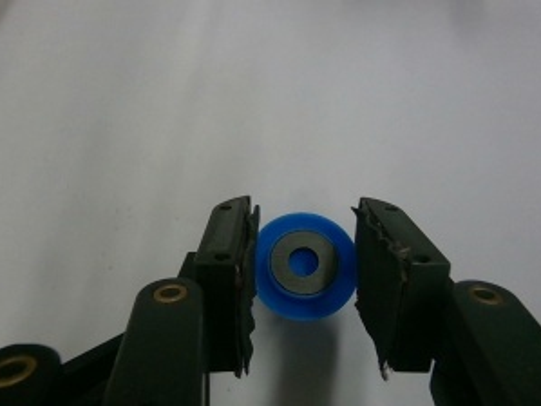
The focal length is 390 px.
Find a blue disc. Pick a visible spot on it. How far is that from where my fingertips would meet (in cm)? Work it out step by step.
Where the fingertips would meet: pixel (301, 244), depth ≈ 11.4 cm
Blue disc: pixel (301, 307), depth ≈ 8.8 cm
Ahead = object depth − fingertip depth = 8.8 − 11.4 = -2.6 cm
Right of the fingertips ≈ -0.2 cm
Down from the fingertips ≈ 1.2 cm
Distance = √(ahead² + right² + down²) = √((-2.6)² + (-0.2)² + 1.2²) = 2.9 cm
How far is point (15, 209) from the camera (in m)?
0.139
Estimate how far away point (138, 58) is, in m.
0.170
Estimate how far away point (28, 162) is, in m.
0.147
